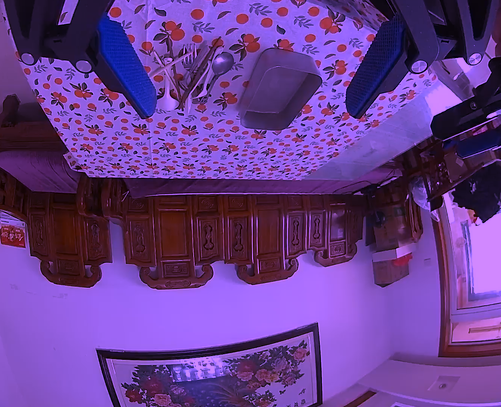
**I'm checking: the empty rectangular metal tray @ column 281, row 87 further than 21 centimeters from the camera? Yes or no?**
yes

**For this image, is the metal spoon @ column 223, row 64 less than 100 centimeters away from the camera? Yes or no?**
yes

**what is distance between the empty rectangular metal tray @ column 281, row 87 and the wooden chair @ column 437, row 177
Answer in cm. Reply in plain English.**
That's roughly 125.5 centimeters.

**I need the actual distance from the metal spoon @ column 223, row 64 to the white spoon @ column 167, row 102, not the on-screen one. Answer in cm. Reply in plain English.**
Roughly 15.2 centimeters.

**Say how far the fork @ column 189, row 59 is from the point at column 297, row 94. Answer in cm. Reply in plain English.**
25.6 centimeters

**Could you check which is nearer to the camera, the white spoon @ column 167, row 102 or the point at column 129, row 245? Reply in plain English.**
The white spoon @ column 167, row 102 is closer to the camera.

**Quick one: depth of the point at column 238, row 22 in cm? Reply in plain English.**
Approximately 29.3 centimeters.

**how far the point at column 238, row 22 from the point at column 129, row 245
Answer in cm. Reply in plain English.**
149.3 centimeters or so.

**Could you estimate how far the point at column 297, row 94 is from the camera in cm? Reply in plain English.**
Roughly 48.5 centimeters.

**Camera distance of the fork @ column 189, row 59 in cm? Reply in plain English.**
Maybe 36.1 centimeters.

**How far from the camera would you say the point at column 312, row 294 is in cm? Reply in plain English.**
Looks like 189.9 centimeters.

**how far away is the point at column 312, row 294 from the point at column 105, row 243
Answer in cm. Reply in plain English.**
Close to 170.5 centimeters.

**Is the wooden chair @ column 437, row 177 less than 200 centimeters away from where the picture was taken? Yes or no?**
yes

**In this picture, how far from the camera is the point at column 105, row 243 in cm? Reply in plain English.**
The point at column 105, row 243 sits about 135.0 centimeters away.

